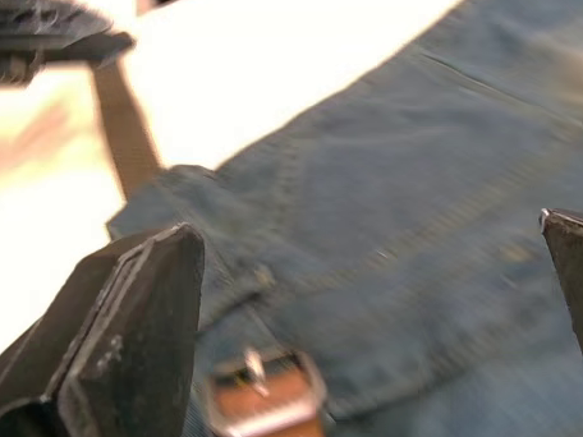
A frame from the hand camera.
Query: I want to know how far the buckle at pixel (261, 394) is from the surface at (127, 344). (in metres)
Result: Approximately 0.108 m.
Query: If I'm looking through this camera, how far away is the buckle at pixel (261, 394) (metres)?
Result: Approximately 0.164 m.
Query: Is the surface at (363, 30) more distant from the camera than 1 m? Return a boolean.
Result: False
